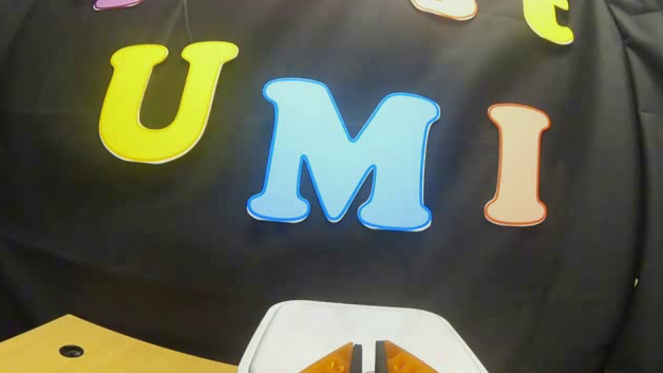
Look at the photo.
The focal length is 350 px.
The point at (514,228) closer than 0.3 meters to the lens? Yes or no?
No.
Please report the distance between the lens and the point at (139,328). Answer in metres. Digits only.
0.600
Is distance camera to the point at (189,190) smaller than 1 meter? Yes or no?
Yes.
Does the gap between the lens and the point at (656,263) exceed 0.28 meters? Yes or no?
Yes.
The point at (276,244) is less than 0.42 meters from camera, true? Yes or no?
No.
Please tell me the depth of the point at (593,218) as seen from the camera. Answer in metres. Digits only.
0.615
how far apart the point at (514,228) and the point at (189,190)
Answer in metres. Digits only.
0.673
